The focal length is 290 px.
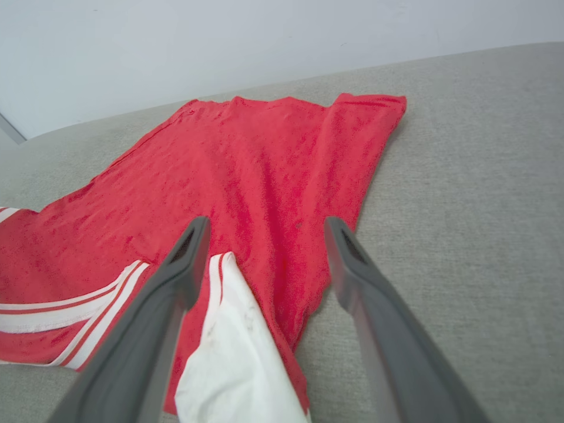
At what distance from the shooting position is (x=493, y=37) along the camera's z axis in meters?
0.512

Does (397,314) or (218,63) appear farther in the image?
(218,63)

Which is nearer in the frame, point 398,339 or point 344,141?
point 398,339

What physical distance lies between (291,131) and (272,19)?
0.362m

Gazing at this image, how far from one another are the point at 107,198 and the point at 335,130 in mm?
262

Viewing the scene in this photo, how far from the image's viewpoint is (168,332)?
6.7 centimetres

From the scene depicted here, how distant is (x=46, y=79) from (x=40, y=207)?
600 mm

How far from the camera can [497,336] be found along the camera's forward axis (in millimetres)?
161

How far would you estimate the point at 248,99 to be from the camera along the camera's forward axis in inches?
15.38

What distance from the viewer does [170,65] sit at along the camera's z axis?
0.630m

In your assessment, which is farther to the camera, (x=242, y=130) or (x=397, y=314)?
(x=242, y=130)

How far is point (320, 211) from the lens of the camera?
0.225 metres

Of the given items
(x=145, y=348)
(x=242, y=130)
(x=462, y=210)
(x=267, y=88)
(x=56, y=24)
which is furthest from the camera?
(x=56, y=24)

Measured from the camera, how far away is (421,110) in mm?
296

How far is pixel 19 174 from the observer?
1.433ft

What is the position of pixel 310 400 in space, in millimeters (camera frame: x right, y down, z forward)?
(16, 107, 162)

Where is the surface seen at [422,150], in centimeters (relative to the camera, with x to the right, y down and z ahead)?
(12.1, -5.3, 25.5)

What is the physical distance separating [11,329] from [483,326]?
0.329 m

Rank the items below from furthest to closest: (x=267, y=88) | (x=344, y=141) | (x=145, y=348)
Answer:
1. (x=267, y=88)
2. (x=344, y=141)
3. (x=145, y=348)

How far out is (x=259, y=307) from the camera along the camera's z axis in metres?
0.177

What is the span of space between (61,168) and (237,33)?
0.413 meters

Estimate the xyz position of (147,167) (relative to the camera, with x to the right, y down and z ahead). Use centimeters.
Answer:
(-16.5, -5.5, 33.9)

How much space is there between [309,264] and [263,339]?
6.1cm
